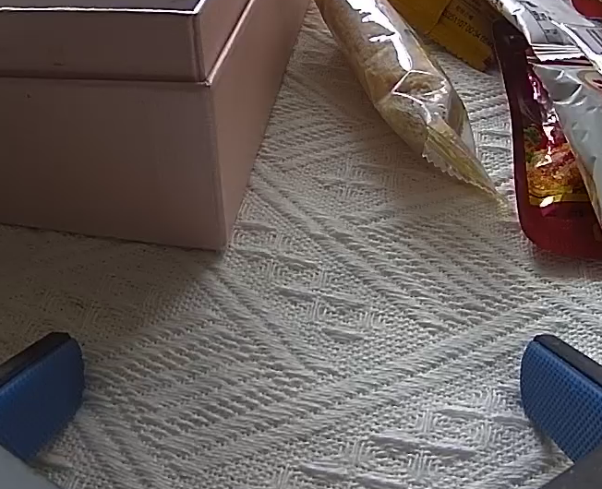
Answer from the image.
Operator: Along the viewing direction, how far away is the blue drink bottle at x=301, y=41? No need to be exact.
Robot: not found
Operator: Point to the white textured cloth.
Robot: x=336, y=277
